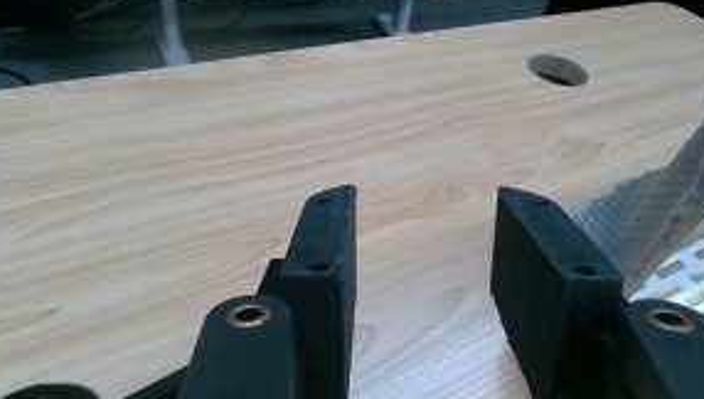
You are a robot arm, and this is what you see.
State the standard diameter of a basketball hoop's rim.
About 46 cm (18 inches)
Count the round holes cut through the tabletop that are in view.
One
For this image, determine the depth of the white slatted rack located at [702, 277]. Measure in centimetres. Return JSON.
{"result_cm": 25.7}
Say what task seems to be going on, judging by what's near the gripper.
Possibly handling a grey cloth
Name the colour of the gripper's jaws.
Black
